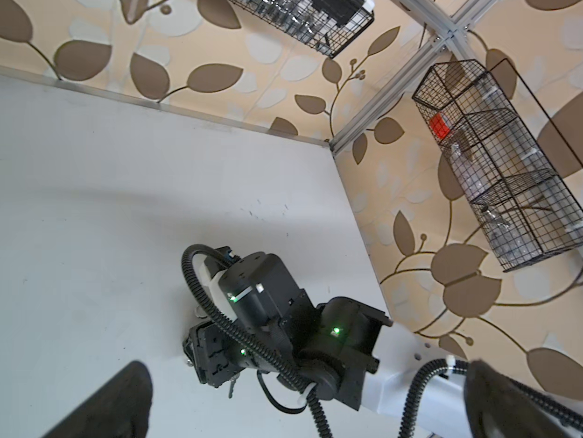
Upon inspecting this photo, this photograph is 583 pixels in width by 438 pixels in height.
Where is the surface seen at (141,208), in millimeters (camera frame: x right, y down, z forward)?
(-246, -18, 531)

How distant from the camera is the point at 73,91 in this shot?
551mm

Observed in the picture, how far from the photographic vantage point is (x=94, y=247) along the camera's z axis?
1.540 feet

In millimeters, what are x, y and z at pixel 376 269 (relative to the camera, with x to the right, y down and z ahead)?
(240, 130, 869)

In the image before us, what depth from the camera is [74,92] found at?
1.813 feet

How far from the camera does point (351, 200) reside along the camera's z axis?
0.945 metres

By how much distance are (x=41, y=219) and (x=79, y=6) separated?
0.983ft

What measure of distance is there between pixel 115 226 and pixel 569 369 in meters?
0.802

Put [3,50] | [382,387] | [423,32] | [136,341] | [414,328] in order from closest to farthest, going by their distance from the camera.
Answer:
[382,387], [136,341], [3,50], [423,32], [414,328]

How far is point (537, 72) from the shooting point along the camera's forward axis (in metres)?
0.564

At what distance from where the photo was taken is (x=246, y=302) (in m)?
0.307

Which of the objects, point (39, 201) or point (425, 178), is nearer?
point (39, 201)

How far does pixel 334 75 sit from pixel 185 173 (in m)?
0.410

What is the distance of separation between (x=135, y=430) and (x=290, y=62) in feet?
2.240

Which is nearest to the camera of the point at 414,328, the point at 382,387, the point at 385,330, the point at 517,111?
the point at 382,387

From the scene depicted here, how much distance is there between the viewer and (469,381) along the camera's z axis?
0.297ft

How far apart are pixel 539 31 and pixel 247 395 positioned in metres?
0.809

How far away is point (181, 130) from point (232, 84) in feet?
0.474

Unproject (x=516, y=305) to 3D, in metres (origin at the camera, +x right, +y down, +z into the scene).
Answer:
(0.448, 0.159, 0.604)

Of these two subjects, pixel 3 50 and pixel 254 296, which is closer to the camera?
pixel 254 296

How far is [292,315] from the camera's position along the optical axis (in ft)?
1.042

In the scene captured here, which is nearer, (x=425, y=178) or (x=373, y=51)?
(x=373, y=51)

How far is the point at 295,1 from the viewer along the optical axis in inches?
14.80
